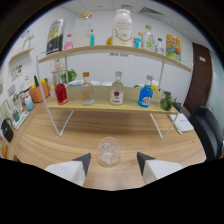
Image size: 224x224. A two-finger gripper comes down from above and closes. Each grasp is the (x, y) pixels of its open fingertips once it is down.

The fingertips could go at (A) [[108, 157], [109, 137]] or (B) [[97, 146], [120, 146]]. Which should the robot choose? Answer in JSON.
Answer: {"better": "B", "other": "blocked"}

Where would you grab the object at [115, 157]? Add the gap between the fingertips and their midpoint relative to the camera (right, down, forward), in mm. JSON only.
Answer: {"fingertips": [[95, 152], [123, 153]], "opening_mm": 87, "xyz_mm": [-9, 125, 249]}

